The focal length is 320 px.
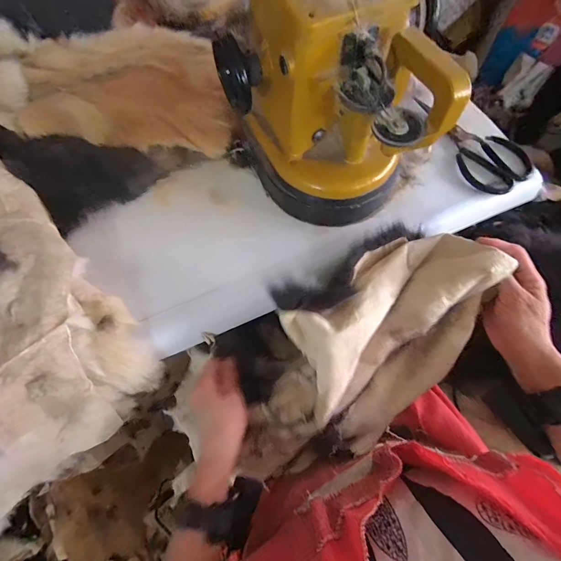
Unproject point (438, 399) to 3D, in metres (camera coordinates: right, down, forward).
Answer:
(0.235, 0.177, 0.472)

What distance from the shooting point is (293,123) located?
39.5cm

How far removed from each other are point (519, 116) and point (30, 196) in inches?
75.97

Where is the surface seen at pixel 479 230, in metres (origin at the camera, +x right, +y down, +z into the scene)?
(0.333, -0.084, 0.534)

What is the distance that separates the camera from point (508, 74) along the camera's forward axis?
4.840 ft

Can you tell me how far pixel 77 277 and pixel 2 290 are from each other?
92mm

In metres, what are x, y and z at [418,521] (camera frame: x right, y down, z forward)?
(0.110, 0.192, 0.253)

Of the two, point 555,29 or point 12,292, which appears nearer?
point 12,292

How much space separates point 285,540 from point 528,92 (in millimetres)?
2068

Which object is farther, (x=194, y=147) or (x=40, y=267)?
(x=194, y=147)

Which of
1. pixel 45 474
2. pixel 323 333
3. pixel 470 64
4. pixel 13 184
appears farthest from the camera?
pixel 470 64

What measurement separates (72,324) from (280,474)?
0.342 m

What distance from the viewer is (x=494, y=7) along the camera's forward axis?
137.3cm

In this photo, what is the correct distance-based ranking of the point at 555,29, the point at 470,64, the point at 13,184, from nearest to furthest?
the point at 13,184 → the point at 470,64 → the point at 555,29

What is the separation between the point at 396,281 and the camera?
416mm

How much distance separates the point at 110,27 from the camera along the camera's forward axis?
1.675ft

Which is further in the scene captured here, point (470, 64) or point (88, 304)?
point (470, 64)

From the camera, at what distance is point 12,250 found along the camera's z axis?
0.418 metres

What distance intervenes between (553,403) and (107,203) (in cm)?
65.2

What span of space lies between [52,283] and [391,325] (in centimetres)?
44.0

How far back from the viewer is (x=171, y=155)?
0.499m

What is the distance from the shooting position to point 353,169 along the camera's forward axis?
16.73 inches

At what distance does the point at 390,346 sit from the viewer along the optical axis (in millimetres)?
411
